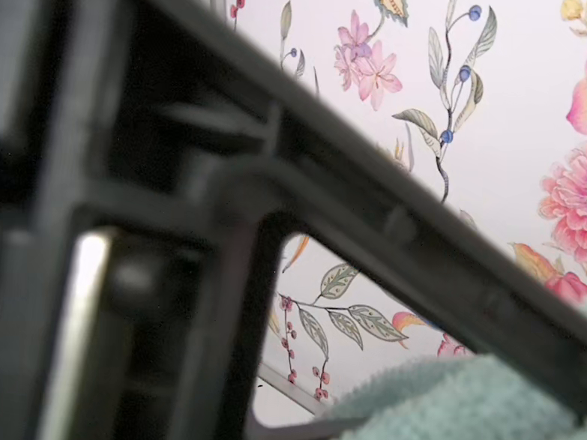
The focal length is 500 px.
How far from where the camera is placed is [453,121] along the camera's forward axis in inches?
18.89

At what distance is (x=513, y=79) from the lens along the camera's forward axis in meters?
0.429

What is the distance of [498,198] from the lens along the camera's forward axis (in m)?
0.459

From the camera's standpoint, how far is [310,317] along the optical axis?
0.685 m

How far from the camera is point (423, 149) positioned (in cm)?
50.9

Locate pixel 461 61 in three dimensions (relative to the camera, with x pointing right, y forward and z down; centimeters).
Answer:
(15.8, 46.3, -13.6)

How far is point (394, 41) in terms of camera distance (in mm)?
511

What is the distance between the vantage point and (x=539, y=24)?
0.406 m

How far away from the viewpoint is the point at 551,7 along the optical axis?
398mm

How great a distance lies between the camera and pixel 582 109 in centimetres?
39.2
